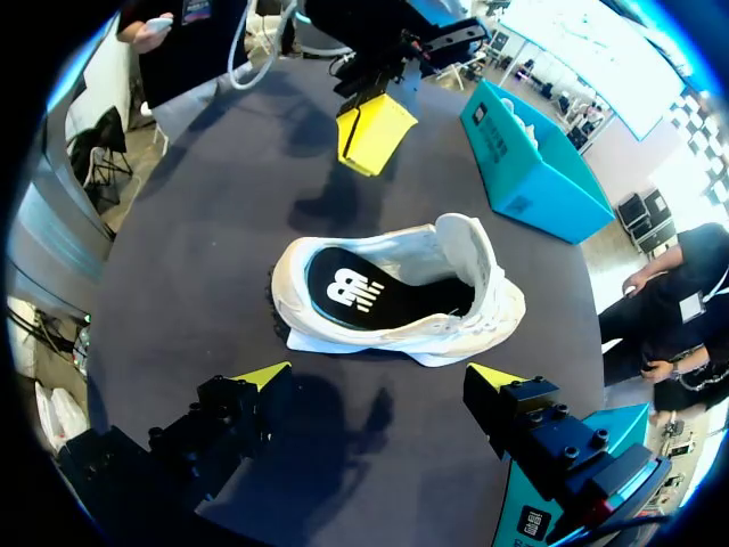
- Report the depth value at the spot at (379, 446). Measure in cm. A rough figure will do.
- 21 cm
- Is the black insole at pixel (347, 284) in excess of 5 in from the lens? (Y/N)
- Y
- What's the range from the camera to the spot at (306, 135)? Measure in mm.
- 355 mm
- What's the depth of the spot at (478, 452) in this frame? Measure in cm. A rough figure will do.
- 23 cm
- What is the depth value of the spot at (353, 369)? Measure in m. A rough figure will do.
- 0.24 m
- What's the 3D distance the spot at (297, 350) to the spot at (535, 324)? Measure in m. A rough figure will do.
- 0.35 m
